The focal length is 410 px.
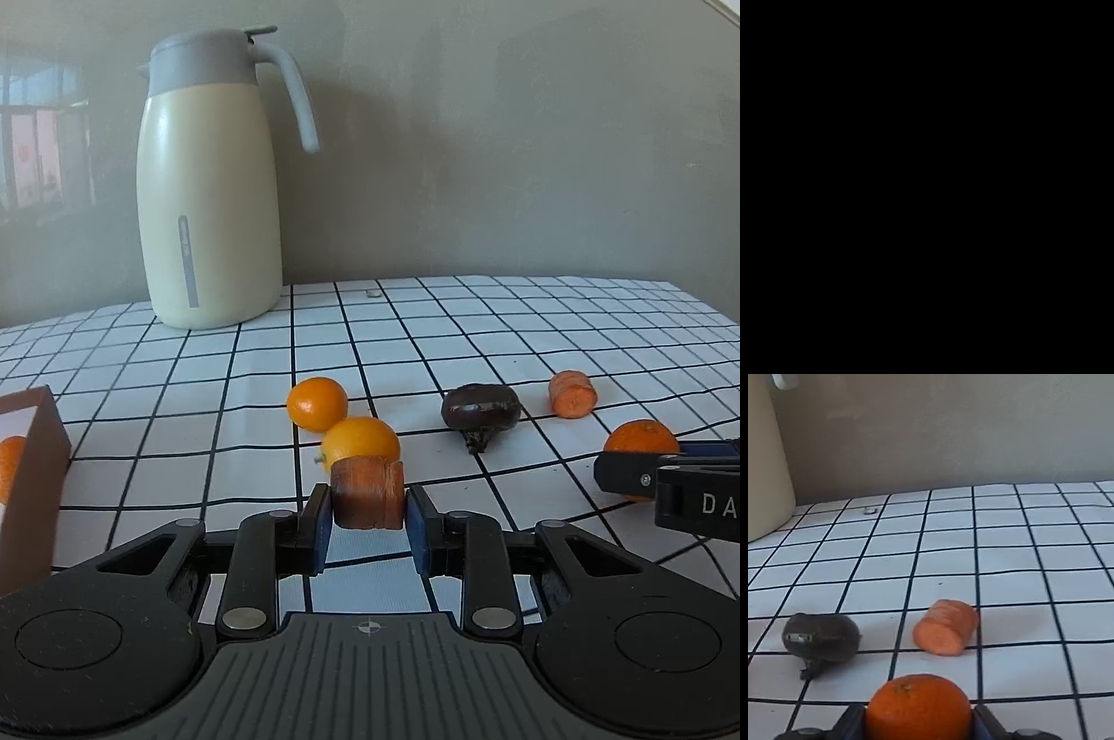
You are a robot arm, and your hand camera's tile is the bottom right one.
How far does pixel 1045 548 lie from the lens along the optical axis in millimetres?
319

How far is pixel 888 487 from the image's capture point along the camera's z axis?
495mm

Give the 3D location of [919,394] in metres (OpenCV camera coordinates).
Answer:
(-0.012, -0.184, 0.443)

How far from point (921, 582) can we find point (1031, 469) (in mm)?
248

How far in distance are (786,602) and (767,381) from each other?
289mm

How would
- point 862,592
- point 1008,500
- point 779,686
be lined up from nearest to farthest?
1. point 779,686
2. point 862,592
3. point 1008,500

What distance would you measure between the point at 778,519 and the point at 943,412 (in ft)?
0.708

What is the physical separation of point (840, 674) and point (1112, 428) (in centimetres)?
40.5

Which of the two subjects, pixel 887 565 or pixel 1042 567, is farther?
pixel 887 565

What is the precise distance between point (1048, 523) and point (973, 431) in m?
0.159

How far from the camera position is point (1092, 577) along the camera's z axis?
0.274 m

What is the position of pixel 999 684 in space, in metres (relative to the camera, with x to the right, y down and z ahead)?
(0.034, 0.063, 0.197)

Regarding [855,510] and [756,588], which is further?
[855,510]

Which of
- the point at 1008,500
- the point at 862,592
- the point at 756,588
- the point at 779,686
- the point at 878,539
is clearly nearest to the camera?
the point at 779,686

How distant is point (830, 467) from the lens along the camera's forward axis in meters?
0.488

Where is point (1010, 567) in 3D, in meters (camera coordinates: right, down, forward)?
(0.058, 0.007, 0.298)

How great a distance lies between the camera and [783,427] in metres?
0.466

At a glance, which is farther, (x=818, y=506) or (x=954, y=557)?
(x=818, y=506)

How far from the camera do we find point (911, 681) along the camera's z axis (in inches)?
5.13

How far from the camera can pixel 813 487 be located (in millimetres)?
500

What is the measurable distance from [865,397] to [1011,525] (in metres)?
0.229

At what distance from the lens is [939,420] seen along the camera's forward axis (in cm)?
45.4

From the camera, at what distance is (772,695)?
0.206 metres
